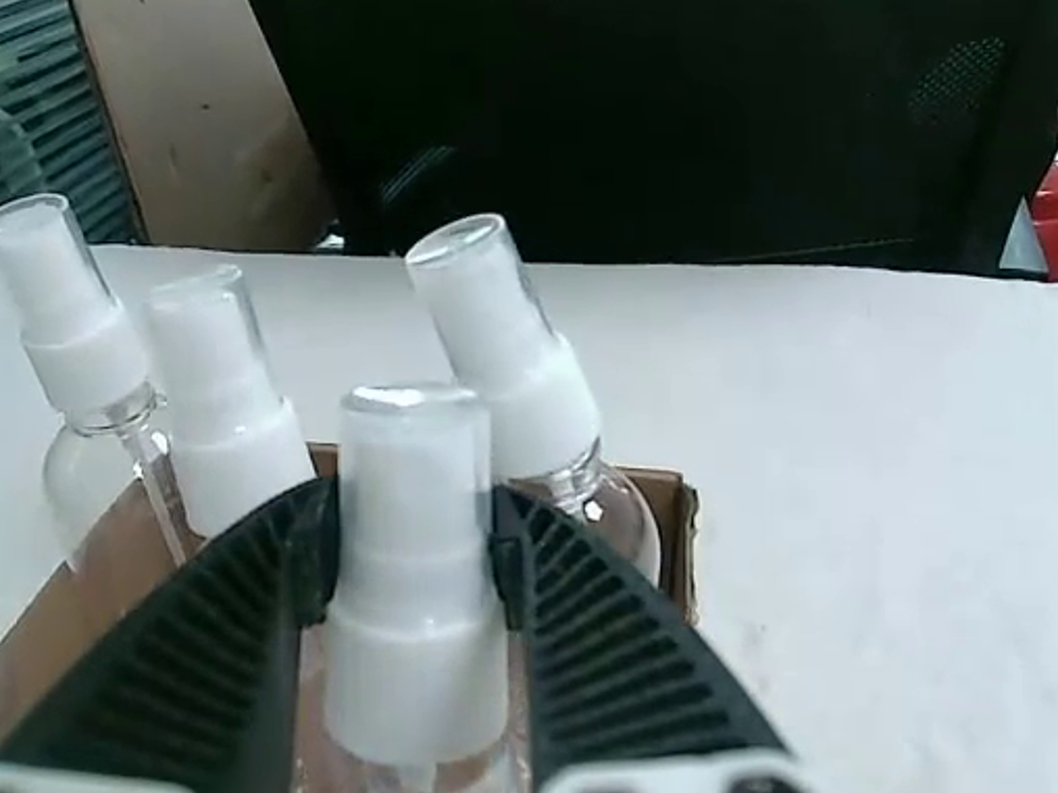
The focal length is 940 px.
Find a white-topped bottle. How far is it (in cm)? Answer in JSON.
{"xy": [105, 471], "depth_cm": 21.0}
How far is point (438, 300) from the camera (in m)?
0.155
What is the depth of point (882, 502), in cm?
32.2
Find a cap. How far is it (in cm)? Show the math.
Position in the image: (80, 340)
Edges: (10, 202), (110, 403)
Size in pixels = sqrt((110 - 10)^2 + (403 - 202)^2) = 225 px
Real size ≈ 4.6 cm
Distance = focal length * real size / size in pixels = 940 * 4.6 / 225 = 19.2 cm
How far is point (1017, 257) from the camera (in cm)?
56.0
